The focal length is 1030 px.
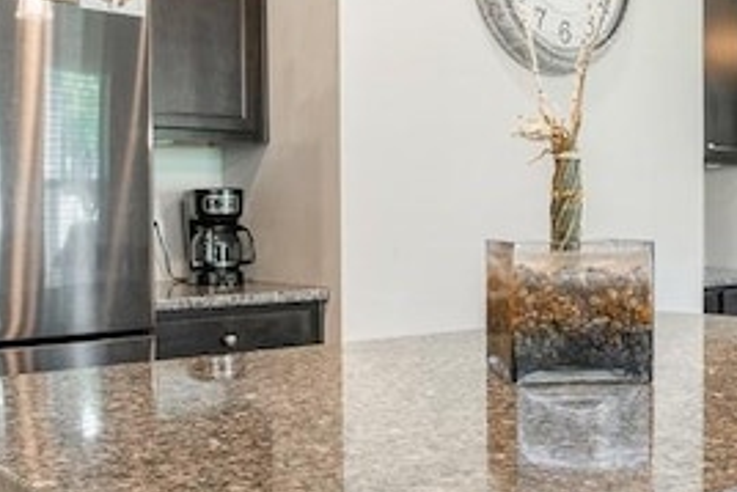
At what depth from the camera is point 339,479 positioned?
85 cm

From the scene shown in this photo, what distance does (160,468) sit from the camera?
90 centimetres

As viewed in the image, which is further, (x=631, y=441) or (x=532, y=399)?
(x=532, y=399)

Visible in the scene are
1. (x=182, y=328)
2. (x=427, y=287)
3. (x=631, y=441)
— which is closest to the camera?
(x=631, y=441)

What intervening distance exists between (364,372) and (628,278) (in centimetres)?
42

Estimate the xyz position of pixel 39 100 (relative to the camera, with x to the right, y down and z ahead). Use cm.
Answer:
(-73, -33, 233)

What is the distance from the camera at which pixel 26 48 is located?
231 centimetres

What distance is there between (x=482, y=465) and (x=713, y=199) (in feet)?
15.1

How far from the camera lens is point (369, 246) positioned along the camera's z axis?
120 inches

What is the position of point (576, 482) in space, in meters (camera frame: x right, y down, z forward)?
(0.17, 0.19, 0.83)

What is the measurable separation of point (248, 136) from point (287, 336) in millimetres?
687

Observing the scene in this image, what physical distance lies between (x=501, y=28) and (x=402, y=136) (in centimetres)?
53

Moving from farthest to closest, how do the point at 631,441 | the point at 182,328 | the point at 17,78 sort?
the point at 182,328
the point at 17,78
the point at 631,441

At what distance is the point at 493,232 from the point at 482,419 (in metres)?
2.27

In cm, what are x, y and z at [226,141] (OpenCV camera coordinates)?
(-45, -33, 330)

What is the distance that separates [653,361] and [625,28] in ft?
8.67

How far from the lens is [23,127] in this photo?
2299mm

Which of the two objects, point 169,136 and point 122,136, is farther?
point 169,136

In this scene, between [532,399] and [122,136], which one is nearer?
[532,399]

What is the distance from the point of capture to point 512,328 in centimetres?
127

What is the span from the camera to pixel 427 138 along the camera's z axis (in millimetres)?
3196

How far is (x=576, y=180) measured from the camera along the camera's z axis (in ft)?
4.09

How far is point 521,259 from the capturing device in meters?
1.21
